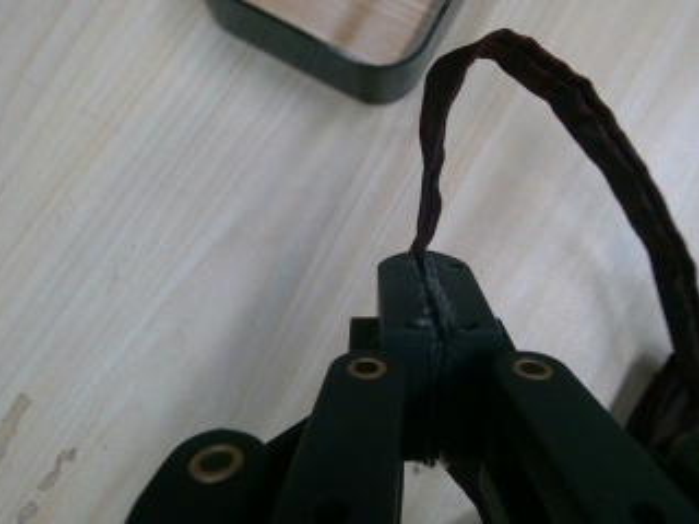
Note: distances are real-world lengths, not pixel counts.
Please give distance of point (105, 77) from point (612, 348). Tell me briefly.
The estimated distance from point (612, 348) to point (105, 77) is 0.230 m.

Please give distance of point (470, 400) from point (62, 326). Tell me briefly.
The estimated distance from point (62, 326) to point (470, 400) is 0.168 m.

Please give distance of point (313, 269) from point (370, 383). Tell me briefly.
The estimated distance from point (370, 383) to point (313, 269) is 0.119 m.

